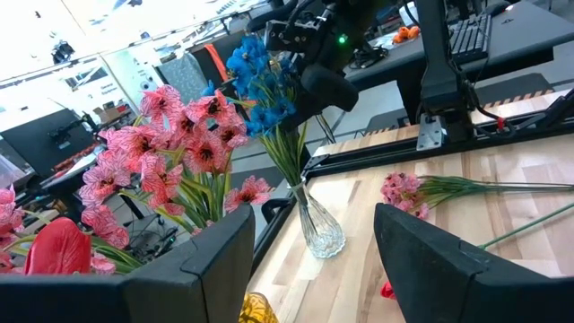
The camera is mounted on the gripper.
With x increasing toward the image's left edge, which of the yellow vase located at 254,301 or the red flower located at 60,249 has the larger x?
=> the red flower
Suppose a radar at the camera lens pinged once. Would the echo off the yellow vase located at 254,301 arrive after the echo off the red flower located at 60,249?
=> yes
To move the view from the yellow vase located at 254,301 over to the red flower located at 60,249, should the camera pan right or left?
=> left
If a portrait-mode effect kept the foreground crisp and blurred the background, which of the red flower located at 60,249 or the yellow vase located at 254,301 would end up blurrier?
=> the yellow vase
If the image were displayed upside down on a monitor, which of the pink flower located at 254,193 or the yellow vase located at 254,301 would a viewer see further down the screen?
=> the pink flower
